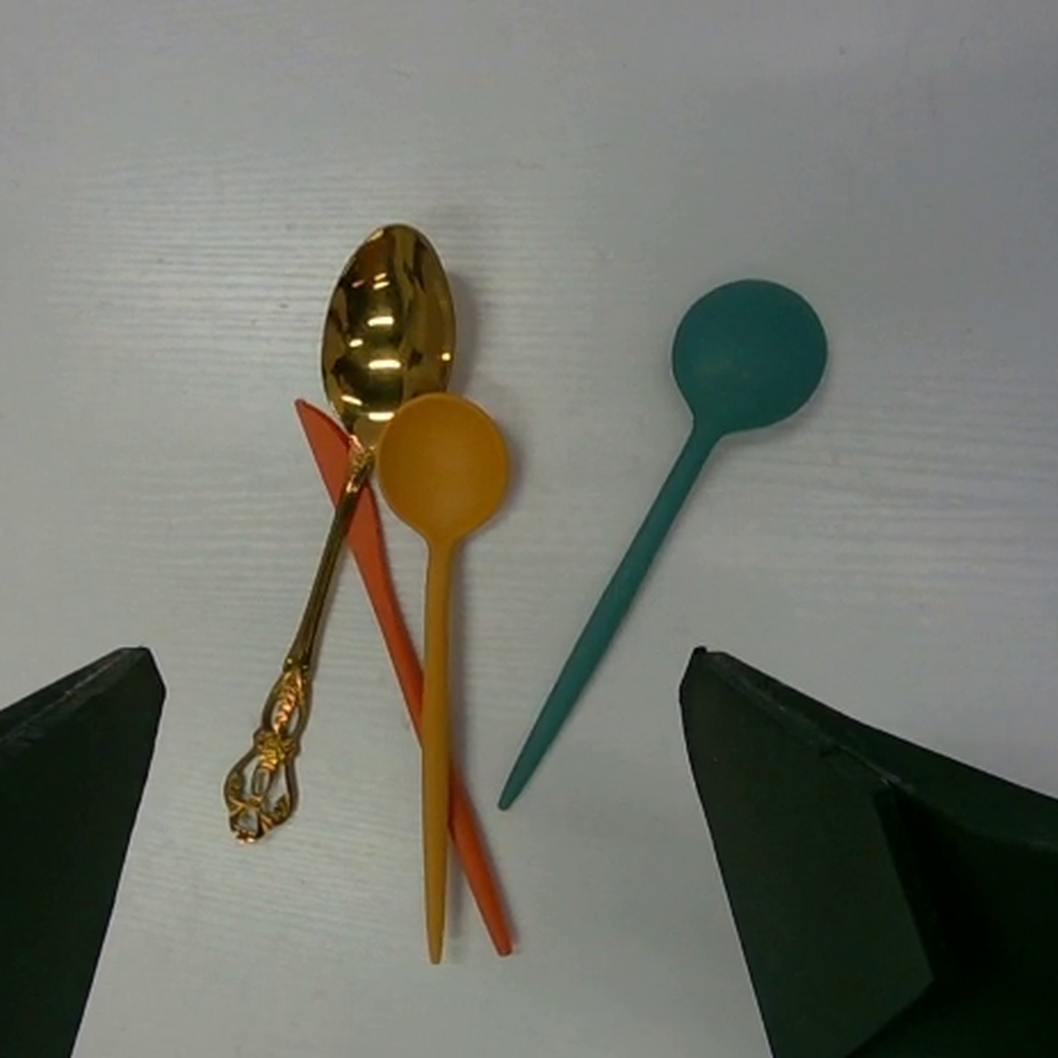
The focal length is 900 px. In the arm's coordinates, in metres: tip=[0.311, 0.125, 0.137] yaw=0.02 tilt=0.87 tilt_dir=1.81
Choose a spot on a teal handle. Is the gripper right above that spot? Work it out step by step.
Teal handle: at (616, 598)
Spot straight below the gripper: (531, 605)
Offset right in the image ≈ 0.026 m
Offset up in the image ≈ 0.002 m
Image right, in the arm's axes = (cos(yaw), sin(yaw)) = (cos(0.02), sin(0.02)) = (1.000, 0.020)
Image up, in the arm's axes = (-sin(yaw), cos(yaw)) = (-0.020, 1.000)
Move = offset right × image right + offset up × image up = 0.026 × (1.000, 0.020) + 0.002 × (-0.020, 1.000) = (0.026, 0.003) m
New position = tip + move = (0.311, 0.125) + (0.026, 0.003) = (0.337, 0.128) m
Length of the move = √(0.026² + 0.003²) = 0.026 m
Lined up (within 0.02 m)? 0.026 ≥ 0.02, so no
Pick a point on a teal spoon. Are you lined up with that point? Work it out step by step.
Teal spoon: at (749, 354)
Spot straight below the gripper: (531, 605)
Offset right in the image ≈ 0.063 m
Offset up in the image ≈ 0.072 m
Image right, in the arm's axes = (cos(yaw), sin(yaw)) = (cos(0.02), sin(0.02)) = (1.000, 0.020)
Image up, in the arm's axes = (-sin(yaw), cos(yaw)) = (-0.020, 1.000)
Move = offset right × image right + offset up × image up = 0.063 × (1.000, 0.020) + 0.072 × (-0.020, 1.000) = (0.062, 0.073) m
New position = tip + move = (0.311, 0.125) + (0.062, 0.073) = (0.373, 0.198) m
Length of the move = √(0.062² + 0.073²) = 0.096 m
Lined up (within 0.02 m)? 0.096 ≥ 0.02, so no
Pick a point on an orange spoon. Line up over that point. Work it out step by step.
Orange spoon: at (438, 454)
Spot straight below the gripper: (531, 605)
Offset right in the image ≈ -0.025 m
Offset up in the image ≈ 0.046 m
Image right, in the arm's axes = (cos(yaw), sin(yaw)) = (cos(0.02), sin(0.02)) = (1.000, 0.020)
Image up, in the arm's axes = (-sin(yaw), cos(yaw)) = (-0.020, 1.000)
Move = offset right × image right + offset up × image up = -0.025 × (1.000, 0.020) + 0.046 × (-0.020, 1.000) = (-0.026, 0.045) m
New position = tip + move = (0.311, 0.125) + (-0.026, 0.045) = (0.285, 0.170) m
Length of the move = √((-0.026)² + 0.045²) = 0.052 m
Lined up to begin with (within 0.02 m)? 0.052 ≥ 0.02, so no
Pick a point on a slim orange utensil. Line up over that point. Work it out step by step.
Slim orange utensil: at (327, 438)
Spot straight below the gripper: (531, 605)
Offset right in the image ≈ -0.065 m
Offset up in the image ≈ 0.053 m
Image right, in the arm's axes = (cos(yaw), sin(yaw)) = (cos(0.02), sin(0.02)) = (1.000, 0.020)
Image up, in the arm's axes = (-sin(yaw), cos(yaw)) = (-0.020, 1.000)
Move = offset right × image right + offset up × image up = -0.065 × (1.000, 0.020) + 0.053 × (-0.020, 1.000) = (-0.066, 0.052) m
New position = tip + move = (0.311, 0.125) + (-0.066, 0.052) = (0.245, 0.177) m
Length of the move = √((-0.066)² + 0.052²) = 0.084 m
Lined up to begin with (within 0.02 m)? 0.084 ≥ 0.02, so no
